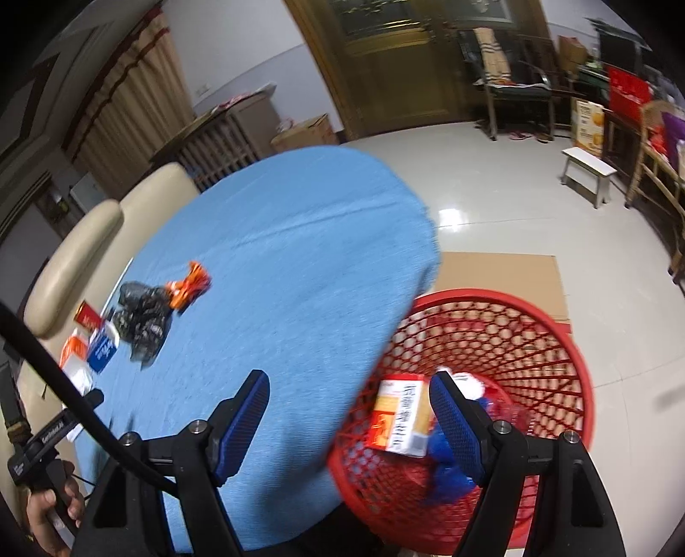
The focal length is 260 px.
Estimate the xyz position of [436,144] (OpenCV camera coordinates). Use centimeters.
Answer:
(70.6, -123.7, 170.5)

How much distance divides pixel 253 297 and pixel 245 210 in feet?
0.820

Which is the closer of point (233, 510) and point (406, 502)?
point (233, 510)

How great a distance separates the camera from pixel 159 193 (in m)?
0.767

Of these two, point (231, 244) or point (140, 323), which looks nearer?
point (140, 323)

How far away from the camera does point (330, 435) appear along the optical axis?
0.561 ft

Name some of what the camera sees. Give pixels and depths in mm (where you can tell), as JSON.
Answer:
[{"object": "bag", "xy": [143, 316], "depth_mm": 291}, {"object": "red mesh basket", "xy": [569, 347]}, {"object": "orange-and-white carton", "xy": [402, 413], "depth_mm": 239}]

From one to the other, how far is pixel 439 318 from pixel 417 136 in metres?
2.262

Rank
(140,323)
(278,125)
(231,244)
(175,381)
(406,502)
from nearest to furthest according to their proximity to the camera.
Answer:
(406,502) → (175,381) → (140,323) → (231,244) → (278,125)

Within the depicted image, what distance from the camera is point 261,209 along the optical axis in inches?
16.19

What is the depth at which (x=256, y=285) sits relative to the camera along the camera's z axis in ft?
0.935

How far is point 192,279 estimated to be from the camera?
1.024ft

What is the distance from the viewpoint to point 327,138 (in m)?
1.982

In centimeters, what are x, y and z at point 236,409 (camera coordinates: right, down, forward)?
(-3.9, 3.8, 8.3)

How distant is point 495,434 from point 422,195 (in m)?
1.480

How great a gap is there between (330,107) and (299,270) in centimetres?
247.8

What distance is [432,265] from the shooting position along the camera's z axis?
0.249 m

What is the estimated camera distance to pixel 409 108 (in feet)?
6.282
